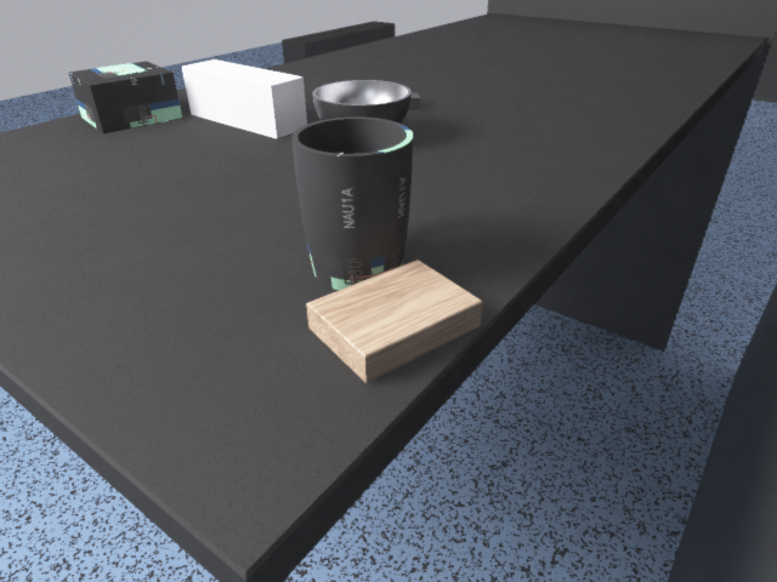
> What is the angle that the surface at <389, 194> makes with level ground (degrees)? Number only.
88
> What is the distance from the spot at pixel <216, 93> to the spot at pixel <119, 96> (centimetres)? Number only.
11.7
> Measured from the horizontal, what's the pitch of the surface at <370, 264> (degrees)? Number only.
84
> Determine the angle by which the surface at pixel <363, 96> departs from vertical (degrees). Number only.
17
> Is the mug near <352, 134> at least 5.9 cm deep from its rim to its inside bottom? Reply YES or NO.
YES
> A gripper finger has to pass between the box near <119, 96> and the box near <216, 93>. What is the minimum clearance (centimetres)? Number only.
1.5
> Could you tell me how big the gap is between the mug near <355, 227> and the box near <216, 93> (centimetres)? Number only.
27.1
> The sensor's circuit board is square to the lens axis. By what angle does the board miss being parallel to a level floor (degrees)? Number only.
56
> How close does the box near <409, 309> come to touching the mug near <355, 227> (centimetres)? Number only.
0.8
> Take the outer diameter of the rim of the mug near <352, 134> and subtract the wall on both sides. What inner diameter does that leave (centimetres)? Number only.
7.3
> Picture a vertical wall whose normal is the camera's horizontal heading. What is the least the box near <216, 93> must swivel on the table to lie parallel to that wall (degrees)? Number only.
38
